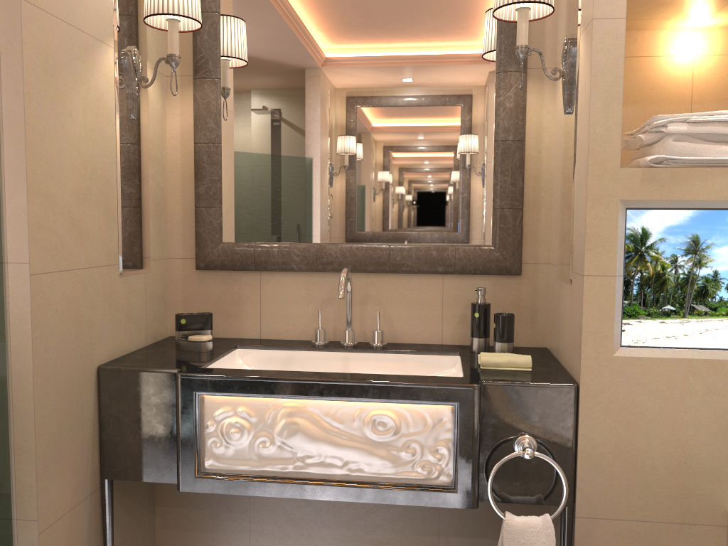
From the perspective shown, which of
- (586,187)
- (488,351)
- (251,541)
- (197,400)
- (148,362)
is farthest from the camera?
(251,541)

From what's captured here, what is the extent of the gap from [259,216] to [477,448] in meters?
1.08

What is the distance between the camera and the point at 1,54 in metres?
1.47

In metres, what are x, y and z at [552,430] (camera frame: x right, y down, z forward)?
(0.49, 0.41, 1.65)

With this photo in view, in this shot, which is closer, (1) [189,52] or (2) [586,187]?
(2) [586,187]

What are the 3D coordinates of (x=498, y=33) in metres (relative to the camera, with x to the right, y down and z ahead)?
(0.43, -0.78, 2.04)

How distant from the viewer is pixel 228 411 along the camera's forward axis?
1733 mm

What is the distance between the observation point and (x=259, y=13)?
2.14 metres

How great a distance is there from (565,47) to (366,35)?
0.66 meters

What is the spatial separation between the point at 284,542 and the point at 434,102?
1563mm

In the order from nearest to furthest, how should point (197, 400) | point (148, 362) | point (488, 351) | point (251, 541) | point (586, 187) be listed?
point (586, 187), point (197, 400), point (148, 362), point (488, 351), point (251, 541)

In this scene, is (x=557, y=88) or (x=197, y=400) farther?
(x=557, y=88)

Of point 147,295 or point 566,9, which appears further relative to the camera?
point 147,295

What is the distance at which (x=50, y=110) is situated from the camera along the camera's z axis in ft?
5.14

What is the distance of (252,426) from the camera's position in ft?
5.68

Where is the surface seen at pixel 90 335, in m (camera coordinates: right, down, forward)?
(-0.77, 0.17, 1.77)

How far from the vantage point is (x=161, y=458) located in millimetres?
1788

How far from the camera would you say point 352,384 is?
5.43 ft

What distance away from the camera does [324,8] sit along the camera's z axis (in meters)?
2.11

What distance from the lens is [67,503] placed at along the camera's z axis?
1666 mm

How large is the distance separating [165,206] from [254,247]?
36 cm

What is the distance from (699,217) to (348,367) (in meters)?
1.11

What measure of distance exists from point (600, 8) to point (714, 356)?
0.92 m
